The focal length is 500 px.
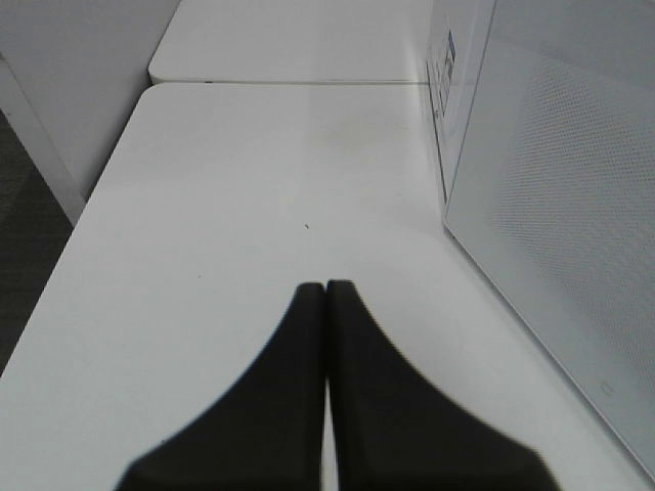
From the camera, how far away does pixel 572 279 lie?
0.32 metres

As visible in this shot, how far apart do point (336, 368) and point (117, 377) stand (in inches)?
13.25

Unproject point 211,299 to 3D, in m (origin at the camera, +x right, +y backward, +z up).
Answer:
(-0.095, -0.420, -0.064)

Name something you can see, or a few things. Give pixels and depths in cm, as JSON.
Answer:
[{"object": "door", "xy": [553, 205], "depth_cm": 31.6}]

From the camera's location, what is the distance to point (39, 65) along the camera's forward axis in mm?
440

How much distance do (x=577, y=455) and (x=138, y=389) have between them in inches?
11.91

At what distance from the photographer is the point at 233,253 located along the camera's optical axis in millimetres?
452

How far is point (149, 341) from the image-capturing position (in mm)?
396

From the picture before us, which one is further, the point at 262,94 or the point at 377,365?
the point at 262,94

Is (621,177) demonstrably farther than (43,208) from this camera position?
No

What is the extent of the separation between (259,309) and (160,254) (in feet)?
0.37

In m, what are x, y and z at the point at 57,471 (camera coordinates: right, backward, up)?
(-0.176, -0.334, -0.163)

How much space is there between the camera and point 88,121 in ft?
1.71

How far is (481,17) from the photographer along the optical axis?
317mm

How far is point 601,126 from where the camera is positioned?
0.861 ft

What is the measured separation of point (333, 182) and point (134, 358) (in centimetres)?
24.3

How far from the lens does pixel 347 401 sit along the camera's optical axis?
0.07 meters
